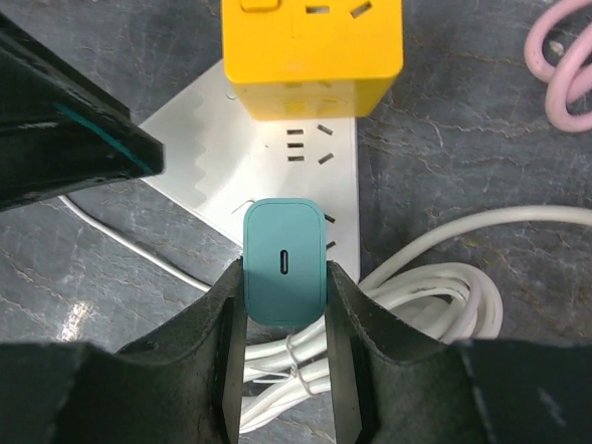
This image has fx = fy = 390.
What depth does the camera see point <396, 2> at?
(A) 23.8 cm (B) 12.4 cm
B
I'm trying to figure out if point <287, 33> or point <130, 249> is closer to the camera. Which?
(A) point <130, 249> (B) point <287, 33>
B
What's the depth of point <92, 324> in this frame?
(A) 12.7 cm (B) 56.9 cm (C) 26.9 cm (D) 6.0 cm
C
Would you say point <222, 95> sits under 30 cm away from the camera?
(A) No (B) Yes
B
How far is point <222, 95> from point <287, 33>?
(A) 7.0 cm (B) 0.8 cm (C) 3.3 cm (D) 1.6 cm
A
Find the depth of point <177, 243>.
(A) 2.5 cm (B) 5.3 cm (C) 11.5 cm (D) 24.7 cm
D
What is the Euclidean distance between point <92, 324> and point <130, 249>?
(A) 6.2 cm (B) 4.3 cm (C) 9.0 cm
A
